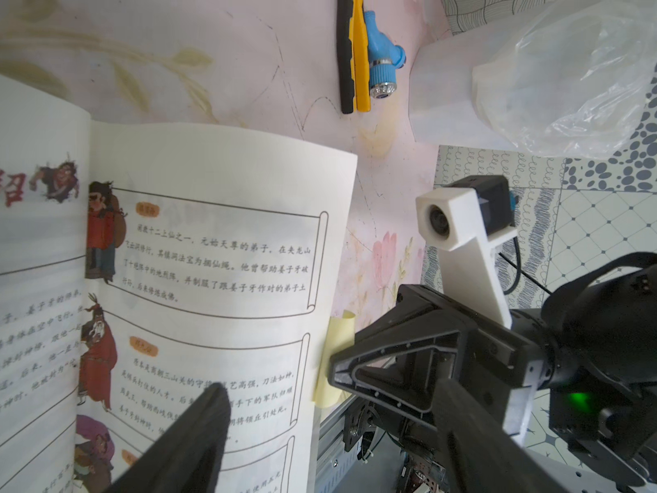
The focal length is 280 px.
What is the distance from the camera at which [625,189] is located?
0.51m

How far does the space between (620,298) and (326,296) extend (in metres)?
0.18

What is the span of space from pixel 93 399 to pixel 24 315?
0.06m

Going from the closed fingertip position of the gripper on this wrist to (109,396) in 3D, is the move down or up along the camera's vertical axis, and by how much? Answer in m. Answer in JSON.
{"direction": "down", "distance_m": 0.028}

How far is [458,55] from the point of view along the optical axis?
0.41 meters

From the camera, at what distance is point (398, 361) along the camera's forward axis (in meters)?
0.19

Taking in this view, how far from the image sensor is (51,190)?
0.14 m

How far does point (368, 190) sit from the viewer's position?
0.40 m

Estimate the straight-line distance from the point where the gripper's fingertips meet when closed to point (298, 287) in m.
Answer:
0.06

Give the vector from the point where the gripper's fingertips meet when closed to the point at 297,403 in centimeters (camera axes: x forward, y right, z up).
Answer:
(6.3, -2.0, -3.5)

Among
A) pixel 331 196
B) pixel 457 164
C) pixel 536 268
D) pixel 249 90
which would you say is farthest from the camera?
pixel 457 164

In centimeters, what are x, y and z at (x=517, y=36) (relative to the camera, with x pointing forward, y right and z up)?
(33.9, 24.0, 24.9)

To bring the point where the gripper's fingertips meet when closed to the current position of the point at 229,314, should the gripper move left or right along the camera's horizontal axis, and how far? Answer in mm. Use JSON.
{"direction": "left", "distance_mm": 48}

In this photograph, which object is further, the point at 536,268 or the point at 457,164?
the point at 457,164

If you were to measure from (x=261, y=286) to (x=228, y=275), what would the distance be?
0.01m

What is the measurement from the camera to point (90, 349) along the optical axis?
0.517 ft

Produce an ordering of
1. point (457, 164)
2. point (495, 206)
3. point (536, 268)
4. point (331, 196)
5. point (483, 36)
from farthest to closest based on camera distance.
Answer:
point (457, 164), point (536, 268), point (483, 36), point (495, 206), point (331, 196)

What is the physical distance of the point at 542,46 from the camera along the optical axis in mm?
322

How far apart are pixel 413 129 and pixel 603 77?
0.26 metres

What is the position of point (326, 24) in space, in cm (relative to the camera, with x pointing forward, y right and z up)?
(28.3, -0.2, 21.7)

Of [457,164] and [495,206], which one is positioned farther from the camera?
[457,164]

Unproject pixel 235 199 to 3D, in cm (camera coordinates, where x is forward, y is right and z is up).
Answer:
(12.2, -4.1, 1.9)

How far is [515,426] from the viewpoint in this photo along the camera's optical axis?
0.15m

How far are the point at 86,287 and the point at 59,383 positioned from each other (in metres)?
0.05

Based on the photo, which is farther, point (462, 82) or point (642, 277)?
point (462, 82)

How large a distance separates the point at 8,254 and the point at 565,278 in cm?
78.9

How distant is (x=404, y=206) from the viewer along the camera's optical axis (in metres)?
0.53
